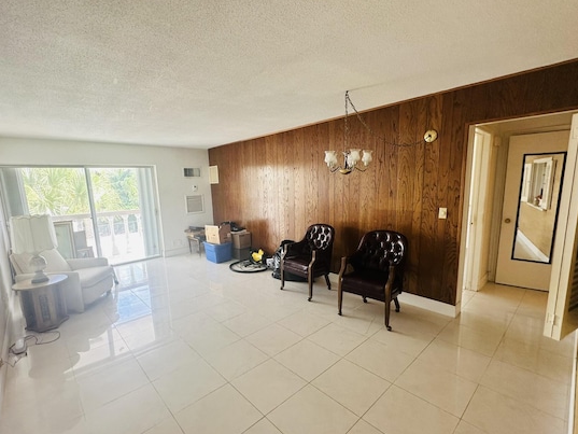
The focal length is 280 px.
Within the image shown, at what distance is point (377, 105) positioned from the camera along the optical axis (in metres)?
3.39

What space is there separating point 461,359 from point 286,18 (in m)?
2.87

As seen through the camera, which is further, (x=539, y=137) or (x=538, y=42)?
(x=539, y=137)

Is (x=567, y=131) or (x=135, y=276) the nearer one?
(x=567, y=131)

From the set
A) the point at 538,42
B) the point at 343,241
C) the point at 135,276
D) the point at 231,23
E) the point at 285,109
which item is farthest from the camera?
the point at 135,276

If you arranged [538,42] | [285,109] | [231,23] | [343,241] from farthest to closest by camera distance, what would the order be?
[343,241] → [285,109] → [538,42] → [231,23]

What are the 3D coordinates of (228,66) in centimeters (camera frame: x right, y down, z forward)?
(-46, -113, 212)

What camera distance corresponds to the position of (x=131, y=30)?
5.17 feet

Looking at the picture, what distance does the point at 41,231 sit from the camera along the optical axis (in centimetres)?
284

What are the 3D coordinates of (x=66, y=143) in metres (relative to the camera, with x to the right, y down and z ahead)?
(-3.91, -1.27, 4.72)

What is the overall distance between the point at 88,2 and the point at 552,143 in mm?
4866

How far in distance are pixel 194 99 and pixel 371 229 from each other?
8.60 ft

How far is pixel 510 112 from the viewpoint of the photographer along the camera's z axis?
2.65 meters

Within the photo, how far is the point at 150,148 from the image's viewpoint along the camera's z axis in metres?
5.67

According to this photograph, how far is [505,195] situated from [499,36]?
2.91 metres

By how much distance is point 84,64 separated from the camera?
6.38 feet

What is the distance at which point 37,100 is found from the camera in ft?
8.66

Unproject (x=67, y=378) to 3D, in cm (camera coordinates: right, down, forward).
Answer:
(-182, 133, 213)

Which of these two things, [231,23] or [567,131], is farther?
[567,131]

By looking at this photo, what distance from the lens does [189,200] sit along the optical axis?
20.9 ft

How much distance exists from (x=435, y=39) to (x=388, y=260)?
87.8 inches

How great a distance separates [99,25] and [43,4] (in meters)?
0.24

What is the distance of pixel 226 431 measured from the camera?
167 cm
